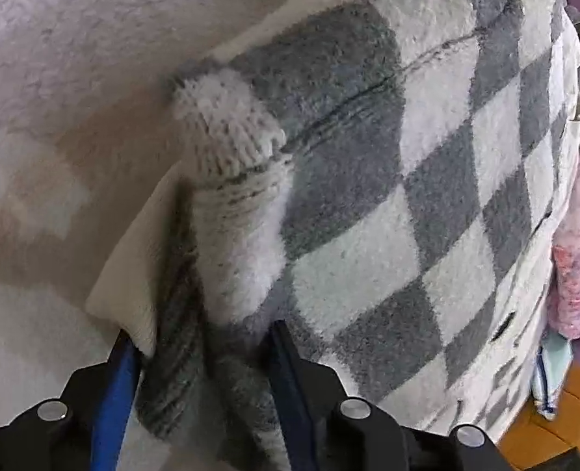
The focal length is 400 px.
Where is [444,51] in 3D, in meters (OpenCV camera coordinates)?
(0.062, -0.068, 0.135)

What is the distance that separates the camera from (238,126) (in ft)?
0.318

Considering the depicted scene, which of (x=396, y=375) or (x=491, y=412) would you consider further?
(x=491, y=412)

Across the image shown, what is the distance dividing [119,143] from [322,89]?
0.224 ft

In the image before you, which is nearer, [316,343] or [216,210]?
[216,210]

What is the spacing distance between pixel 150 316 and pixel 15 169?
6.3cm

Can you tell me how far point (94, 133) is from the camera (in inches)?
4.59

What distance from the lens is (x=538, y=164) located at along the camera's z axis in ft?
0.719

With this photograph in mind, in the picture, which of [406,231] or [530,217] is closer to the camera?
[406,231]

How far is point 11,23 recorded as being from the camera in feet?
0.285

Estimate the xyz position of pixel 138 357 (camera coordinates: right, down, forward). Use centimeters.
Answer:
(-4.7, 3.9, 11.8)

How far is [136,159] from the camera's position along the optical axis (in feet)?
0.422

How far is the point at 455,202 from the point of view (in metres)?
0.177

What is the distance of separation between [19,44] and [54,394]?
12.9 cm

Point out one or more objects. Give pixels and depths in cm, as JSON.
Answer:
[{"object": "grey-and-white checked knit sweater", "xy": [431, 180], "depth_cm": 15.8}, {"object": "sleeve cuff", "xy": [230, 129], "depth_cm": 9.7}]

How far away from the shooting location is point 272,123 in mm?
100

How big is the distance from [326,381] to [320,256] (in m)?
0.050

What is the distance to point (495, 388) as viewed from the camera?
371mm
